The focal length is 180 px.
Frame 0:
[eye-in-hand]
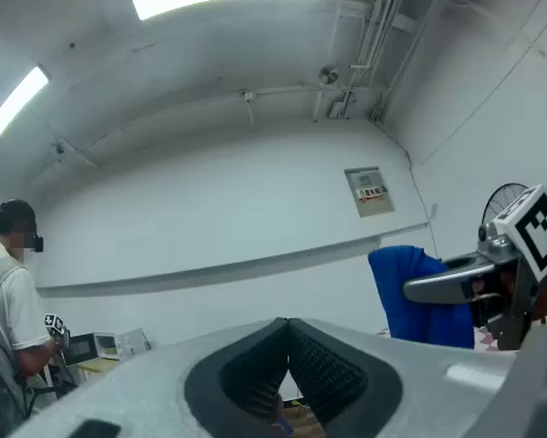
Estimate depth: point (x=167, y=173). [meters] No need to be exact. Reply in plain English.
The camera's distance to point (x=167, y=173) comes out to 1.7 metres.
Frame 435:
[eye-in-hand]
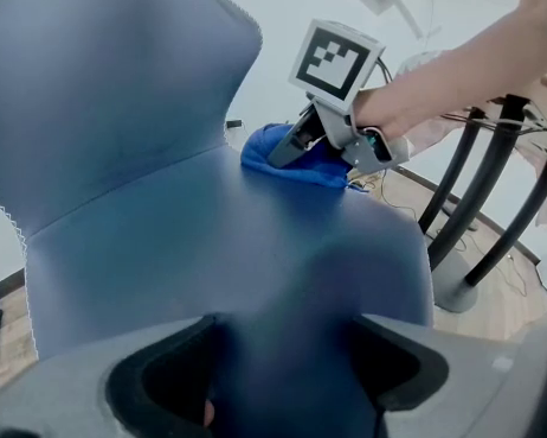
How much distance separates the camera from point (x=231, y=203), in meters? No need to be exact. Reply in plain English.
In camera coordinates, point (x=231, y=203) has a depth of 0.2 metres.
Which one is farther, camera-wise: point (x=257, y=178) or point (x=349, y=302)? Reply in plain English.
Looking at point (x=257, y=178) and point (x=349, y=302), the one further back is point (x=257, y=178).
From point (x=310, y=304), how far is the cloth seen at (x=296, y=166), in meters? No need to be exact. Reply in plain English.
The segment joining point (x=310, y=304) and the cloth seen at (x=296, y=166) has a length of 0.2 metres.
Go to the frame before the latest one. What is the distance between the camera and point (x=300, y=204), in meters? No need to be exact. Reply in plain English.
Measured from the camera, point (x=300, y=204) is 1.6 metres away.
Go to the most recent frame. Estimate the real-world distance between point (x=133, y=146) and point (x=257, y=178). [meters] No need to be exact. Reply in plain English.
Straight-line distance, point (x=133, y=146) to point (x=257, y=178): 0.2 metres.
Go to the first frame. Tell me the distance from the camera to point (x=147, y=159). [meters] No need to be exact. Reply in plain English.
From where the picture was taken, point (x=147, y=159) is about 1.8 metres away.
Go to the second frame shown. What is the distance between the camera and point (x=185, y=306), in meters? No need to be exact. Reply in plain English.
The depth of point (x=185, y=306) is 0.1 metres.
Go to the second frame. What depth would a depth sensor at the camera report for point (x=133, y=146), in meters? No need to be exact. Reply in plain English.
The camera is separated from point (x=133, y=146) by 0.2 metres.
